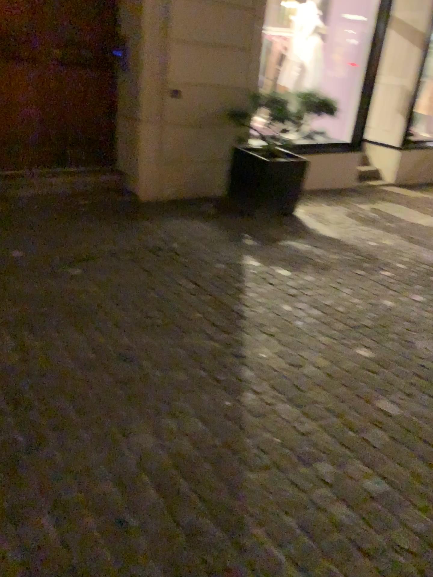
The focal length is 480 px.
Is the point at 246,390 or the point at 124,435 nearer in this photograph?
the point at 124,435

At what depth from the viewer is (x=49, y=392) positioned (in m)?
2.05

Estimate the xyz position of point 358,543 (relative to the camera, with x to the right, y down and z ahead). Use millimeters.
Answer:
(434, 793, 1461)

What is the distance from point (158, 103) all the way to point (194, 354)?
3190 millimetres

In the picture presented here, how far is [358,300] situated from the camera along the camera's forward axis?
10.8 feet

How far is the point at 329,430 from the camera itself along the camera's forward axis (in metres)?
1.95

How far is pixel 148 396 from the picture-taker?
2.07 meters

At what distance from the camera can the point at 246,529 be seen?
58.1 inches

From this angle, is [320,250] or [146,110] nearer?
[320,250]

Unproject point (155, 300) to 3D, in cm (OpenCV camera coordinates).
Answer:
(-37, 11, 299)

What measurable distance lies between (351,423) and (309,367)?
438 millimetres

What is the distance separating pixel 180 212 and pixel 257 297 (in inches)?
82.3

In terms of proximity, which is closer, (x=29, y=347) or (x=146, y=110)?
(x=29, y=347)

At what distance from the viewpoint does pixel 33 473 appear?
1635 mm

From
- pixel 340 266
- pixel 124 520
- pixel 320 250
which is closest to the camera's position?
pixel 124 520

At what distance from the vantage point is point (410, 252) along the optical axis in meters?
4.56

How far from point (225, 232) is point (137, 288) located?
1.61 m

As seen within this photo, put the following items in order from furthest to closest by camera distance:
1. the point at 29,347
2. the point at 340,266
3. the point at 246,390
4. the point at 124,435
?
the point at 340,266
the point at 29,347
the point at 246,390
the point at 124,435

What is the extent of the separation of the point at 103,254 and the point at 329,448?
2.37 meters

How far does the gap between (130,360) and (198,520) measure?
972 millimetres

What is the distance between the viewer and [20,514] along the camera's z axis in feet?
4.87

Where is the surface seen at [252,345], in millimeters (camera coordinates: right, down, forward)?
(198, 335, 2572)

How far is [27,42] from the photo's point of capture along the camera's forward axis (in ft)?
14.6
